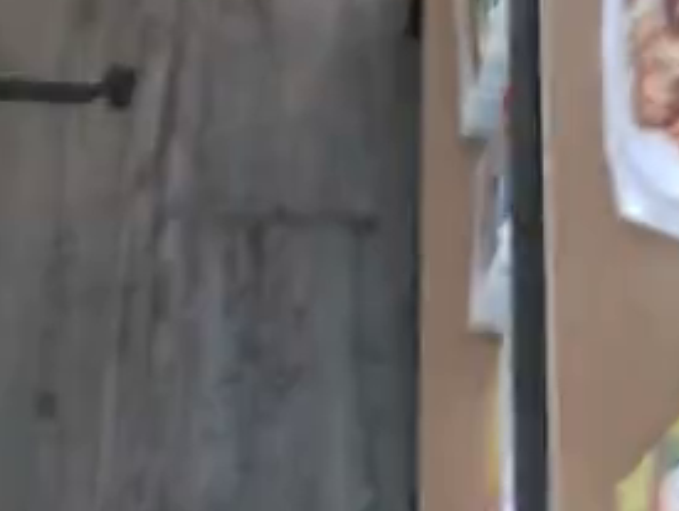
> What's the z-distance of the spot at pixel (208, 448) from the camera in inches? A rough figure will do.
43
> From where this photo was taken, how far away is the spot at pixel (262, 423) in inches? A rough figure will do.
43
> How far is it from the spot at pixel (262, 423) over to the spot at pixel (102, 344) in inches? A rough figure will do.
5
> From this vantage point, how far off is the spot at pixel (379, 307) in inches? A rough figure will do.
45
